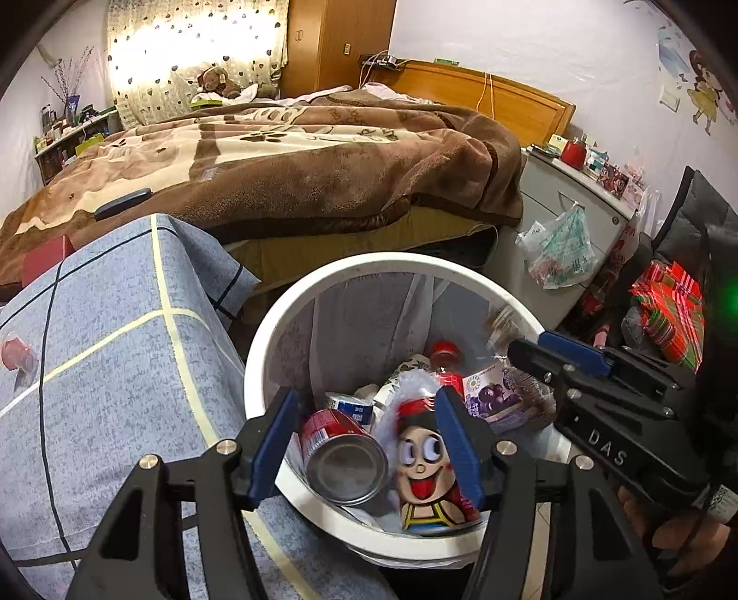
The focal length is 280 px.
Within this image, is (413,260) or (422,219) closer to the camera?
(413,260)

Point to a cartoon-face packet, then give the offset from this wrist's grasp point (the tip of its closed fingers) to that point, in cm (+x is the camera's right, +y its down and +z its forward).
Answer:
(425, 470), offset (3.4, 5.1, 1.1)

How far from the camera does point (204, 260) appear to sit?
34.8 cm

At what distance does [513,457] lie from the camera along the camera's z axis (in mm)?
66

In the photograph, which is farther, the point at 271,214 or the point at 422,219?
the point at 422,219

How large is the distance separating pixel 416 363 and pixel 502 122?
127.2 centimetres

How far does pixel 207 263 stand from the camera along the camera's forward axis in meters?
0.35

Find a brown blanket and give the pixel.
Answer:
(300, 161)

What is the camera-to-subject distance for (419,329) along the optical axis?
0.984 ft

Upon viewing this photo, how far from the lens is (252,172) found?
45.5 cm

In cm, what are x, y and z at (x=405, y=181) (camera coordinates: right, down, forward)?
(9.2, -31.2, 59.4)

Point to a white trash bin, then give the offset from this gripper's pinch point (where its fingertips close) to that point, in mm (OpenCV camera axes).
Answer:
(272,341), offset (-61, -19, 52)

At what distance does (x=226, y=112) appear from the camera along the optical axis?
41.57 inches

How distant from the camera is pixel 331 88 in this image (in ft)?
4.71

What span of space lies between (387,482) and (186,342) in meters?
0.17

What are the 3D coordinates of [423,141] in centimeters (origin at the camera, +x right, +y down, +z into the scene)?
(16.3, -49.0, 67.1)

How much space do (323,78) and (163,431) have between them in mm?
2059

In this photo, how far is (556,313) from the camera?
81.4 cm

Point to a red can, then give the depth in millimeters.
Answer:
(341,456), 153 millimeters

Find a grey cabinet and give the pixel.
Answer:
[553, 207]

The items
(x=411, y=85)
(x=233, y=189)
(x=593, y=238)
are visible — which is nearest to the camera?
(x=233, y=189)

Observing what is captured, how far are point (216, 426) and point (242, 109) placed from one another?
160.5 centimetres

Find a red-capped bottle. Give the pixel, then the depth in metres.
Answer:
(445,353), 0.290 metres
